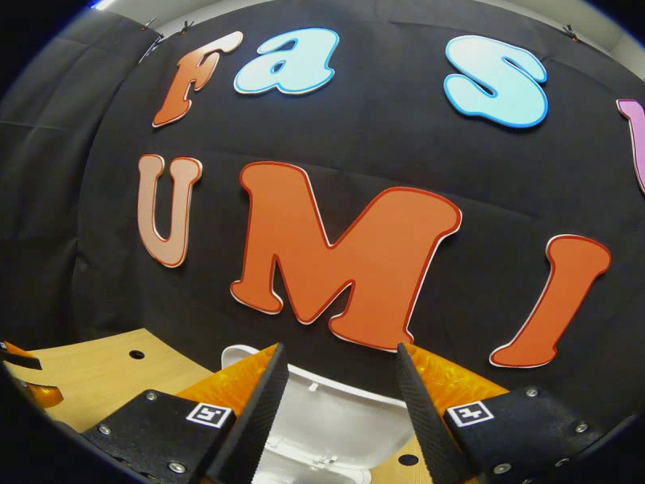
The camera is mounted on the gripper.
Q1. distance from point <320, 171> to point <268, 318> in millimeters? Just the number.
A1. 308

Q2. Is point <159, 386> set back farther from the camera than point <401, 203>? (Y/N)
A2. Y

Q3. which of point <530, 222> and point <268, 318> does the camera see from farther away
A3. point <268, 318>

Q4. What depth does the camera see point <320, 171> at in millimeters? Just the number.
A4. 360

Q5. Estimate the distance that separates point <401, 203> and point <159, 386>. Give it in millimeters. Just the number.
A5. 770

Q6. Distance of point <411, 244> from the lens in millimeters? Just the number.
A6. 328

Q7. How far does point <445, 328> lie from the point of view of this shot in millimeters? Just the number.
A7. 341

